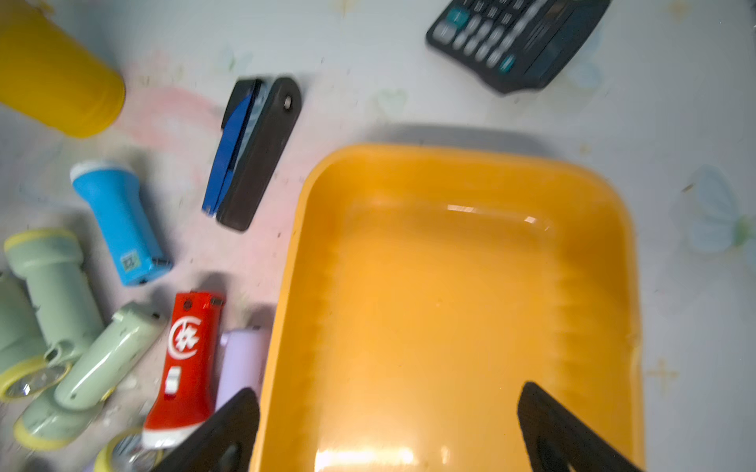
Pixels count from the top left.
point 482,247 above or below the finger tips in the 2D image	Above
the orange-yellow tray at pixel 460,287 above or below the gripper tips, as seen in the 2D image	Above
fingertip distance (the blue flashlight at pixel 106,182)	0.336 metres
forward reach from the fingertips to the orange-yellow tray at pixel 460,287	0.152 metres
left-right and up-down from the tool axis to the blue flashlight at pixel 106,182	0.273 metres left, 0.022 metres up
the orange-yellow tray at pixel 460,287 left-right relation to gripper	Right
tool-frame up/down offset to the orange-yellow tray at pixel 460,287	0.063 metres down
